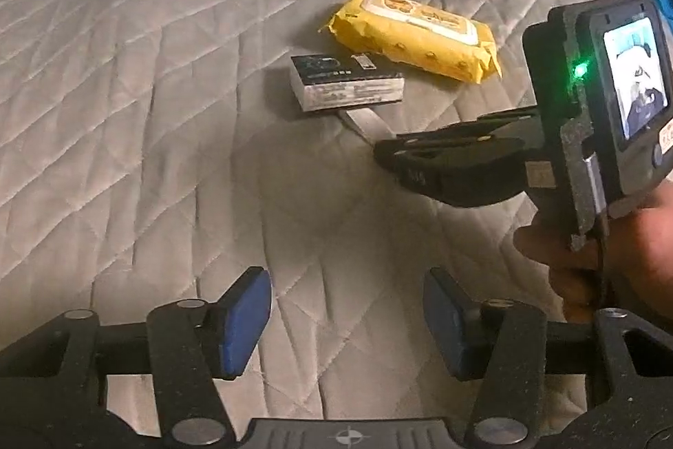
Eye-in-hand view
What's the span of the yellow wet-wipe pack seen at 434,40 along its longest direction?
A: 5.1 in
B: 10.5 in
C: 21.8 in
D: 2.5 in
A

